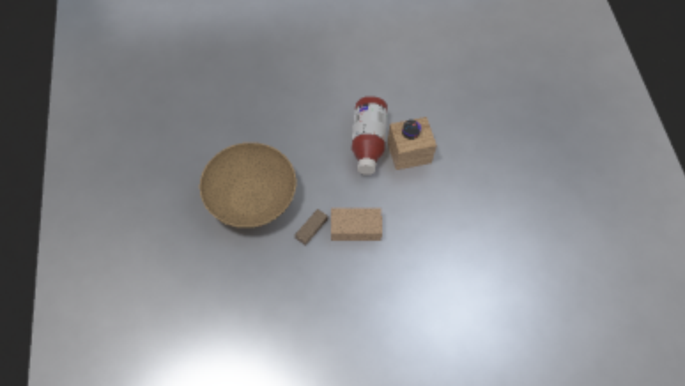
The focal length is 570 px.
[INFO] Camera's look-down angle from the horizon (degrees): 61°
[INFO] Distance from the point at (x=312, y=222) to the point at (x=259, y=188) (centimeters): 12 cm
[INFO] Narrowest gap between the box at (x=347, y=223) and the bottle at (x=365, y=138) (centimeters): 7 cm
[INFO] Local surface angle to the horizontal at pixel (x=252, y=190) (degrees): 0°
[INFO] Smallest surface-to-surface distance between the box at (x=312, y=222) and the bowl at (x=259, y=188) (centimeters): 4 cm
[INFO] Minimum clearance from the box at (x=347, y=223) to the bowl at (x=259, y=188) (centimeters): 6 cm
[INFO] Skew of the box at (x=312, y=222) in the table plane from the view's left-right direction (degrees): 53°
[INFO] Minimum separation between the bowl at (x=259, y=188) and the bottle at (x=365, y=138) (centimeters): 11 cm
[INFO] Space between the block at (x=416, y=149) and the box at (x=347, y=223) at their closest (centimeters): 9 cm
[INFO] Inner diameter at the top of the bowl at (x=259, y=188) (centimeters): 15 cm
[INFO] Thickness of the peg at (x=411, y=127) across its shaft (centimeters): 3 cm
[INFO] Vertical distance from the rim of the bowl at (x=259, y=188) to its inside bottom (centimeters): 4 cm
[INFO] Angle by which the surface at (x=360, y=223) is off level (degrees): 2°
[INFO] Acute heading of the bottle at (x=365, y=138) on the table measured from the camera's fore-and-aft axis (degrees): 3°
